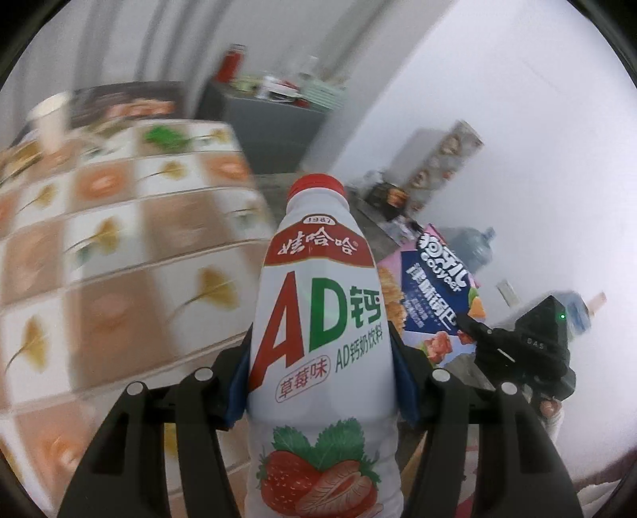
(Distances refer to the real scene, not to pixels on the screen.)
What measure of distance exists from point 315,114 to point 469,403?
3.944ft

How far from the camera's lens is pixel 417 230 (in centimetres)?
139.5

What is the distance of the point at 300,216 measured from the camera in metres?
0.12

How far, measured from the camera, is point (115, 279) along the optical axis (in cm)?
16.8

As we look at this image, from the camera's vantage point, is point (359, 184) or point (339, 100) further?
point (359, 184)

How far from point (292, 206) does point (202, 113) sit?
1068mm

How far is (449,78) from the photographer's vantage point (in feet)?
3.20

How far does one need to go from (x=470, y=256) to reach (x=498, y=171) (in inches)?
21.77

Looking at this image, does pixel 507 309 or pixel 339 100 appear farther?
pixel 507 309

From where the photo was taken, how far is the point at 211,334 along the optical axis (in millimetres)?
191

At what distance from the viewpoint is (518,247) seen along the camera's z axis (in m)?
1.13

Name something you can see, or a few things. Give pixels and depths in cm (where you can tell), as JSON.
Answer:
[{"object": "water jug", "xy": [473, 247]}, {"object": "white AD milk bottle", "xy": [318, 338], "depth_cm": 8.2}, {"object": "paper cup", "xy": [49, 115]}, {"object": "leaf-pattern cloth", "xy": [100, 255]}, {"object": "green wrapper", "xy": [165, 135], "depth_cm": 27.9}, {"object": "bag", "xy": [434, 303]}]

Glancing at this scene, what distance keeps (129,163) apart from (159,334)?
25.5 cm

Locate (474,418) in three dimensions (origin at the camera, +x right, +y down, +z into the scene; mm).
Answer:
(52, 50, 59)

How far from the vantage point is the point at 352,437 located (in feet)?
0.21

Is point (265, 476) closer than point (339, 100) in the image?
Yes

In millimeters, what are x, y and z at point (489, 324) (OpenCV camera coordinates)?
(1200, 400, 1397)

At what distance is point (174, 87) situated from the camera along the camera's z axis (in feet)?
1.71
